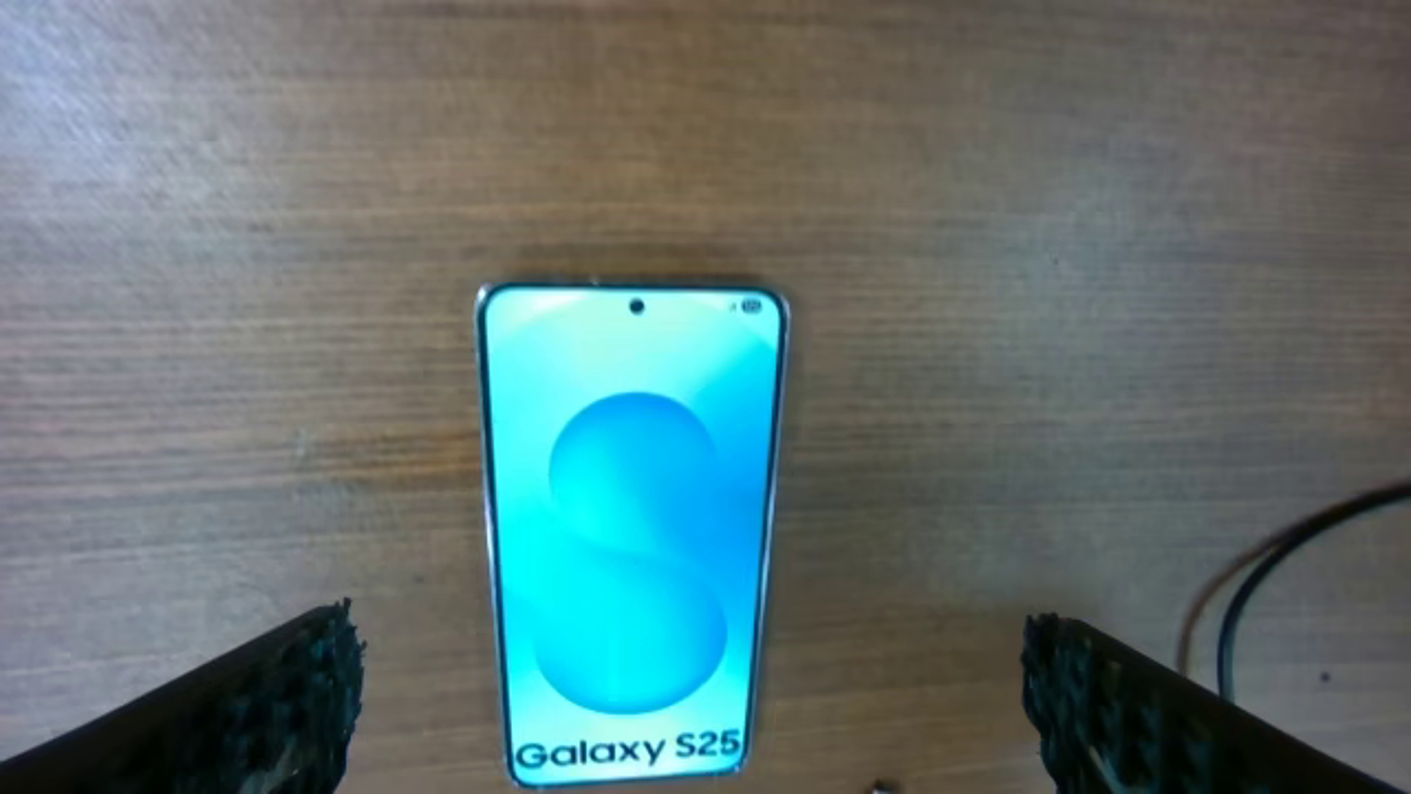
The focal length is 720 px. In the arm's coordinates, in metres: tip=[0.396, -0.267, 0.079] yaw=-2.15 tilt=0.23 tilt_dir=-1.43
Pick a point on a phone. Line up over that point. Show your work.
Phone: pixel (629, 371)
Spot straight below the gripper: (645, 436)
Offset right in the image ≈ -0.003 m
Offset up in the image ≈ 0.016 m
Image right, in the arm's axes = (cos(yaw), sin(yaw)) = (cos(-2.15), sin(-2.15)) = (-0.547, -0.837)
Image up, in the arm's axes = (-sin(yaw), cos(yaw)) = (0.837, -0.547)
Move = offset right × image right + offset up × image up = -0.003 × (-0.547, -0.837) + 0.016 × (0.837, -0.547) = (0.015, -0.006) m
Target = tip + move = (0.396, -0.267) + (0.015, -0.006) = (0.411, -0.273) m
Distance to move = √(0.015² + (-0.006)²) = 0.016 m
Lined up before moving (within 0.02 m)? 0.016 < 0.02, so yes
